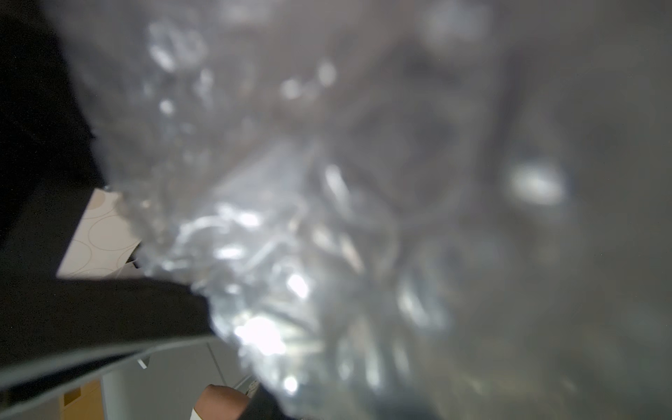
what is distance between the spot at pixel [385, 239] and the spot at pixel [541, 81]
[centimetres]
=> approx. 3.0 centimeters
Estimate the camera's range to the spot at pixel [596, 40]. [centimetres]
=> approx. 3.0 centimeters
the spot at pixel [258, 391] or the spot at pixel [541, 81] nearer to camera
=> the spot at pixel [541, 81]
